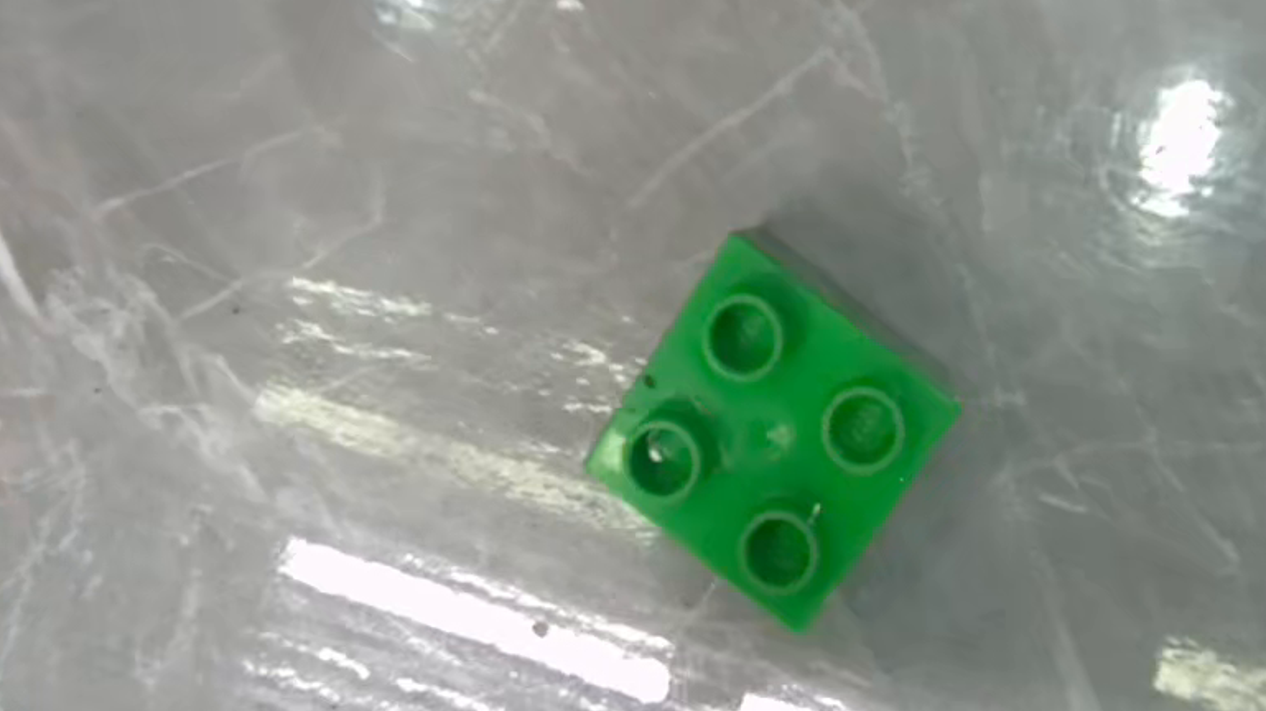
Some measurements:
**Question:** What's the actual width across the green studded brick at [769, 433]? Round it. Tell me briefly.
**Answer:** About 0.03 metres.

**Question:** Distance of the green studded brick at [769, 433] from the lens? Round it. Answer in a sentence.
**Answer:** I'd say 0.13 metres.

